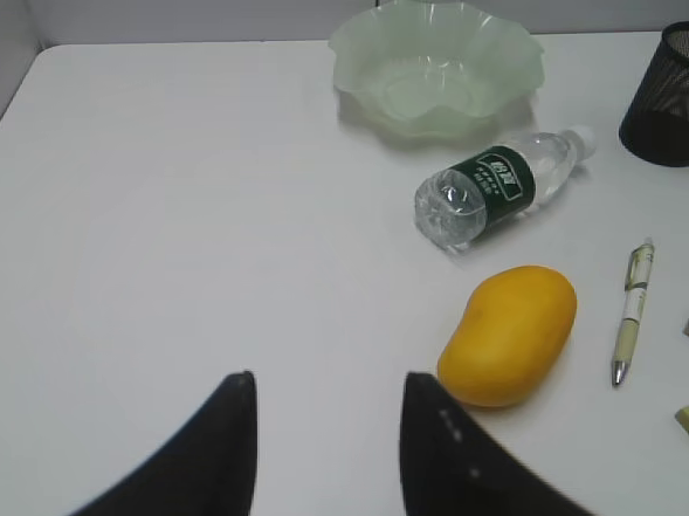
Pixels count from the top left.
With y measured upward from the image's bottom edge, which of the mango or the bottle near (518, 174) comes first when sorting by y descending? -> the bottle
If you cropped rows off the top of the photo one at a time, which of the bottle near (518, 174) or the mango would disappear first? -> the bottle
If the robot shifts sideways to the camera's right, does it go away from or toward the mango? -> toward
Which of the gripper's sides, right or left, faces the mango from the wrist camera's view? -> right
